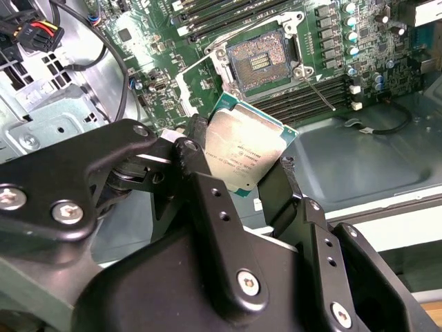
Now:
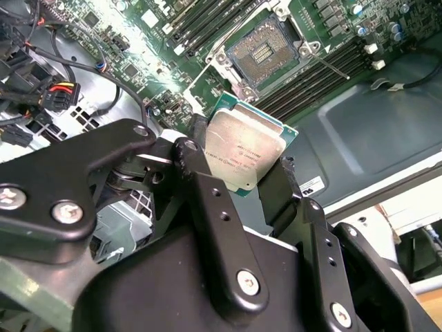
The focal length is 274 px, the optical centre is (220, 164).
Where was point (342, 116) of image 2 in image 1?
[314, 142]
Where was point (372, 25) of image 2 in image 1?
[361, 69]
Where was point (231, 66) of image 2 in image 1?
[227, 64]
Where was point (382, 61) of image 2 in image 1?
[360, 104]
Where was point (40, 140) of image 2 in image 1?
[2, 76]
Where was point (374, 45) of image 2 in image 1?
[358, 87]
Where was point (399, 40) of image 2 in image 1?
[378, 90]
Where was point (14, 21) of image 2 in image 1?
out of view
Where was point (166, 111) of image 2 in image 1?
[150, 88]
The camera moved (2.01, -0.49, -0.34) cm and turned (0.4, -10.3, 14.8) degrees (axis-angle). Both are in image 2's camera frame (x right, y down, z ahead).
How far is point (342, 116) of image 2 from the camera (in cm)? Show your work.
Match in image 1: (314, 142)
Lens distortion: small
With the camera's turn undone = (314, 142) rotated by (-0.4, 10.3, -14.8) degrees = (363, 110)
Disparity in x = 363 - 342 = 21 px
Pixels from centre = 363 - 220 = 143 px
Depth = (focal length × move right - pixels from centre × move ahead) / disparity = (274 × 2.01 - 143 × (-0.34)) / 21 = (550.74 - (-48.62)) / 21 = 599.36 / 21 = 28.5 cm
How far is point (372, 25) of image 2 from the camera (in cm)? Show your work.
Match in image 1: (361, 69)
Lens distortion: small
With the camera's turn undone = (361, 69) rotated by (-0.4, 10.3, -14.8) degrees = (396, 18)
Disparity in x = 396 - 372 = 24 px
Pixels from centre = 396 - 220 = 176 px
Depth = (focal length × move right - pixels from centre × move ahead) / disparity = (274 × 2.01 - 176 × (-0.34)) / 24 = (550.74 - (-59.84)) / 24 = 610.58 / 24 = 25.4 cm
